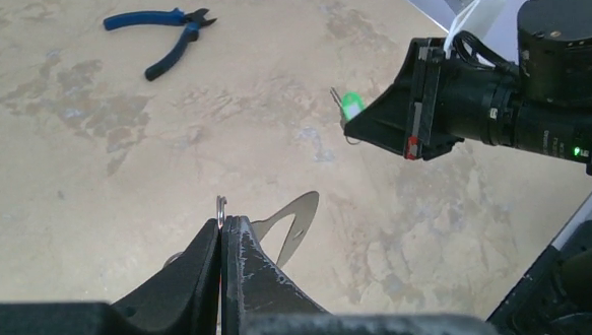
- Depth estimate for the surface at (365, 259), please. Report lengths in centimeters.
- About 48.7 centimeters.
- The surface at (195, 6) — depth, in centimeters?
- About 63.4 centimeters.
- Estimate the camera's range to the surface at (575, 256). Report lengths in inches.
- About 19.8 inches.
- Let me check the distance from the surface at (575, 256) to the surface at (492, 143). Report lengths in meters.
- About 0.242 meters.
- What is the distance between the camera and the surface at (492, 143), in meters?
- About 0.351 meters.
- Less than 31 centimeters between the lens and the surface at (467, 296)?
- No.
